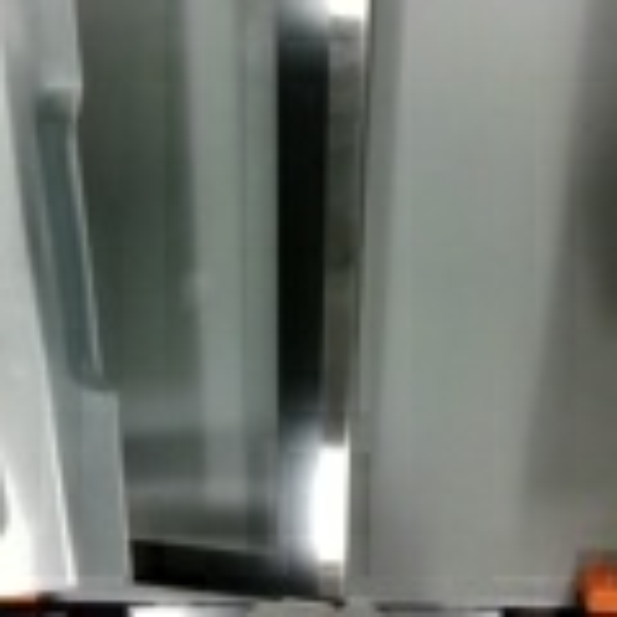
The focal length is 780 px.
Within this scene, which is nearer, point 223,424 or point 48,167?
point 48,167

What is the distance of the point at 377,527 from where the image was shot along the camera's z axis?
0.373m

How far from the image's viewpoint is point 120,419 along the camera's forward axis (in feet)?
1.149

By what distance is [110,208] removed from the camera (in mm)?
312

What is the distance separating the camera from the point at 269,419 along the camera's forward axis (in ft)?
1.130

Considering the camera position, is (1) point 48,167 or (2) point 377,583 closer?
(1) point 48,167

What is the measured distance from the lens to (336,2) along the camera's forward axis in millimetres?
250

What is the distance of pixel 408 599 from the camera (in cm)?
38.9

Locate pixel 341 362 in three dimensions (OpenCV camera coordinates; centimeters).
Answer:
(0.3, 1.2, 31.3)

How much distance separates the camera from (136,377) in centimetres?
34.1

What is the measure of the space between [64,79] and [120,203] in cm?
8.0

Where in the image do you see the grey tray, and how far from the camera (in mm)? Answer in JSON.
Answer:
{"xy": [475, 295], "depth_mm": 328}

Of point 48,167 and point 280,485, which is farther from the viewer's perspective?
point 280,485

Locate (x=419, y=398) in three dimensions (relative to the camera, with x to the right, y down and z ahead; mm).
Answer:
(38, 29, 346)

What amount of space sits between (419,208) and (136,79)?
0.388 ft

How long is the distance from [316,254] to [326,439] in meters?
0.088

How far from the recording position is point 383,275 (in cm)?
32.4

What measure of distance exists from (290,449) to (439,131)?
0.147 meters
